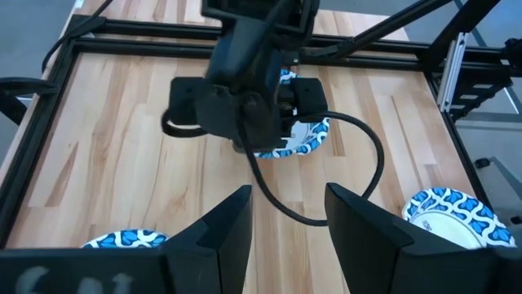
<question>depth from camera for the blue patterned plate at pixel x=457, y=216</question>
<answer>42.6 centimeters.</answer>
